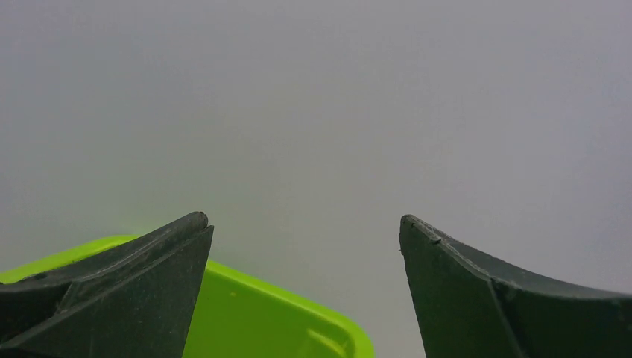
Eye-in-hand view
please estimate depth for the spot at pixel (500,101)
Depth: 0.385 m.

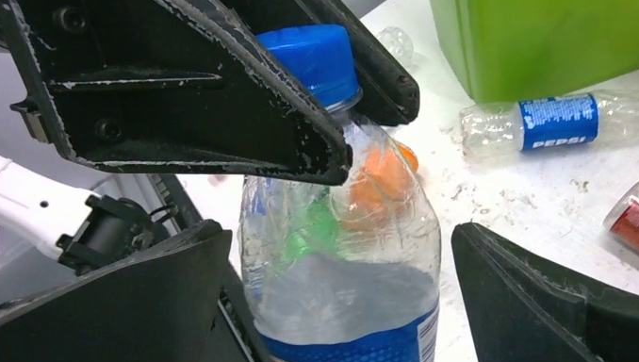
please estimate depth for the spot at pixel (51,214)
Depth: 0.406 m.

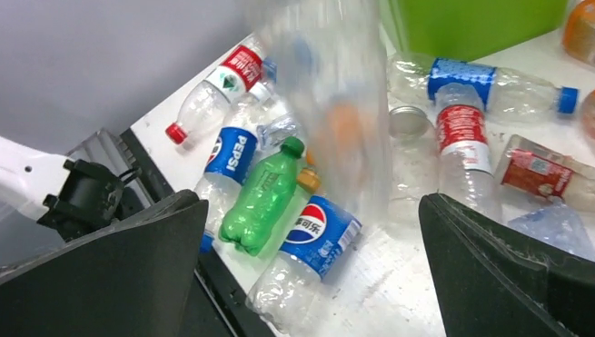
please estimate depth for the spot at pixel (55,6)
Depth: 0.610 m.

